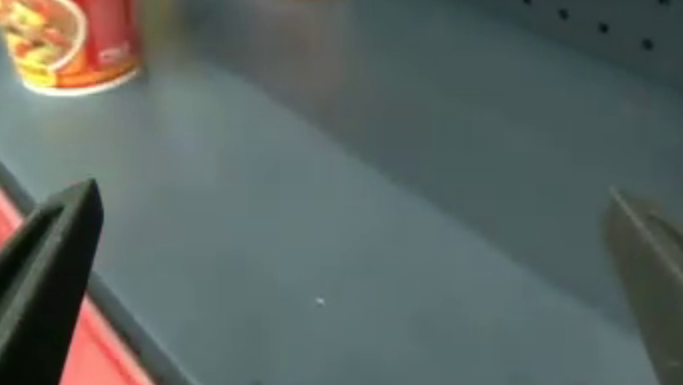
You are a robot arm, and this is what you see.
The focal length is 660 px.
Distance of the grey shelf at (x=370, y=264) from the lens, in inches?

10.1in

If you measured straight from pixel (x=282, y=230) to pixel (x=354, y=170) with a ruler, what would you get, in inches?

1.9in

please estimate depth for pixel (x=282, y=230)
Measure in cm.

27.0cm

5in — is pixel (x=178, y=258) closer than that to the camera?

nope

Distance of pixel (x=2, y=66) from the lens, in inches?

14.3in

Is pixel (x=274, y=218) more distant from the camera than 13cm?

yep

